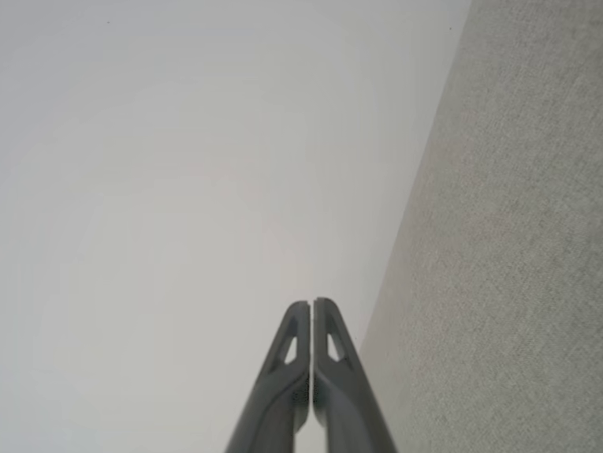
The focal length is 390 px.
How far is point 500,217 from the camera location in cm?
23.2

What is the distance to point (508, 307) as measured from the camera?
21.2cm

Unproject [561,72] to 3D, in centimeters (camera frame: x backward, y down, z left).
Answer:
(-19.6, -7.8, -13.1)

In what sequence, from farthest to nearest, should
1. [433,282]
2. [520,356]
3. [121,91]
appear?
[121,91]
[433,282]
[520,356]

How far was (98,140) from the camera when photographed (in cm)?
50.2

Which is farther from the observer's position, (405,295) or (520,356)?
(405,295)

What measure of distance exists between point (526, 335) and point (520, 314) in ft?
0.04

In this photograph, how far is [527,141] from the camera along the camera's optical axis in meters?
0.22

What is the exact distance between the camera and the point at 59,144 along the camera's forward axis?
0.50 metres

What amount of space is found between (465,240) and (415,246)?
0.10m

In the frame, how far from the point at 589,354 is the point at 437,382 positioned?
0.14 meters

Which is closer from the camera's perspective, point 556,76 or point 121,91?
point 556,76

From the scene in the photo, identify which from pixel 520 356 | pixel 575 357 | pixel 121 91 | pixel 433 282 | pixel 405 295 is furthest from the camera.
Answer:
pixel 121 91

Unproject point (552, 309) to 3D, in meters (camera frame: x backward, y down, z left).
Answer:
(-0.180, 0.039, -0.118)

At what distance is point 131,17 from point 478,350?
0.49m

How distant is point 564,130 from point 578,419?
0.13 meters

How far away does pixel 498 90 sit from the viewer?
25.6cm

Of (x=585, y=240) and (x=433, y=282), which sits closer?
(x=585, y=240)

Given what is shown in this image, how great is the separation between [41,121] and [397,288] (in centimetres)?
47.2

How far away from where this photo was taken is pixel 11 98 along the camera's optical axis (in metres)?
0.47

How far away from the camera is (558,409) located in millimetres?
168

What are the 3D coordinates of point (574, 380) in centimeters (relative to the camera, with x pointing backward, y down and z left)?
(-16.3, 6.7, -11.8)

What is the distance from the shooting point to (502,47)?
26.0 cm
